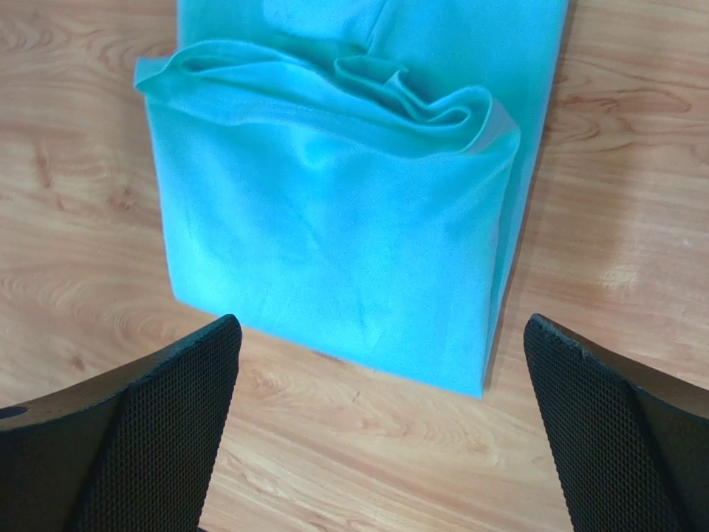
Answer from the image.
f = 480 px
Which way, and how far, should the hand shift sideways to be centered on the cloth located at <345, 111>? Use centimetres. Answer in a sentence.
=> The off-center distance of the cloth located at <345, 111> from the gripper centerline is 2.0 centimetres left.
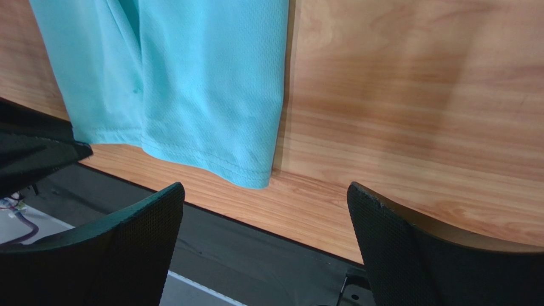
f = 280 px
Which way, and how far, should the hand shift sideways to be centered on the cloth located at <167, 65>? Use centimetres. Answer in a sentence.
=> The off-center distance of the cloth located at <167, 65> from the gripper centerline is 7.2 centimetres left.
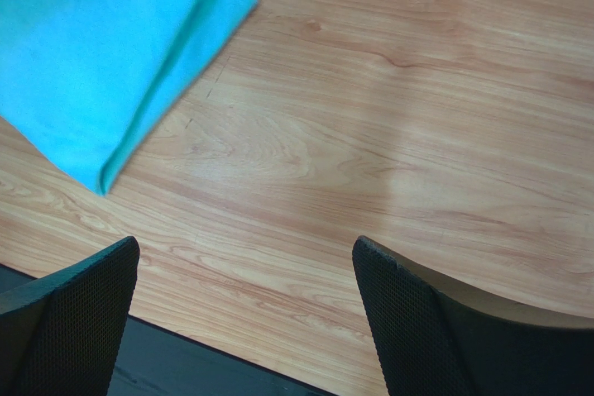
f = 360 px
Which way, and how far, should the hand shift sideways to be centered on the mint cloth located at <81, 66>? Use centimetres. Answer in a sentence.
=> The off-center distance of the mint cloth located at <81, 66> from the gripper centerline is 13.0 centimetres left.
